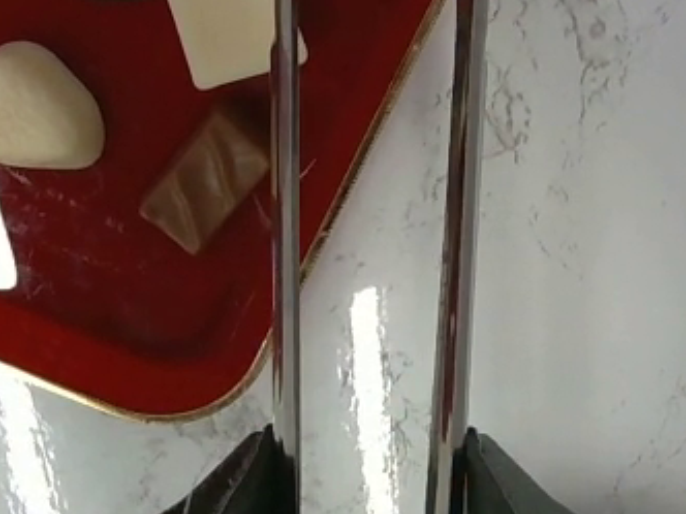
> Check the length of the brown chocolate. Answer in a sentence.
The estimate for the length of the brown chocolate is 3.3 cm.
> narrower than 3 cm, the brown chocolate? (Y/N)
Y
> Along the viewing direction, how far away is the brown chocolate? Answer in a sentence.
The range from the camera to the brown chocolate is 19.7 cm.
